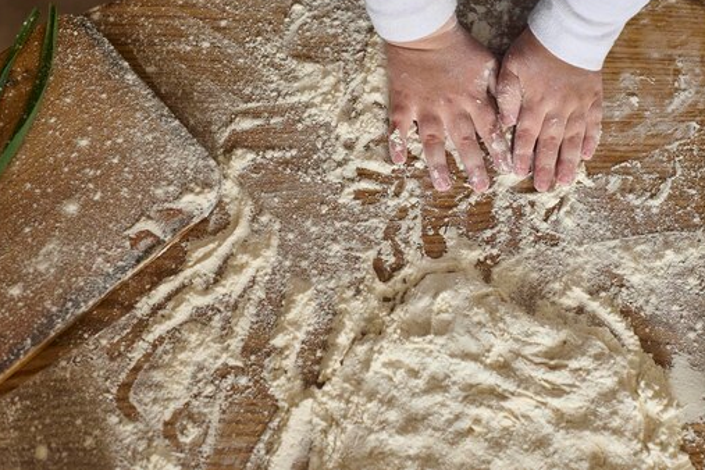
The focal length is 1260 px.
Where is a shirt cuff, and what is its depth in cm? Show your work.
Pixel: (570, 31)
Opposite edges: (537, 3), (605, 59)
Apparent size = √((605 - 537)² + (59 - 3)²) = 88 px
Real size ≈ 6.9 cm
Distance = focal length · real size / apparent size = 1260 · 6.9 / 88 = 98.8 cm
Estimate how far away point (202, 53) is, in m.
1.011
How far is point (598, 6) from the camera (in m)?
0.974
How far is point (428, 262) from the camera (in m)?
0.973
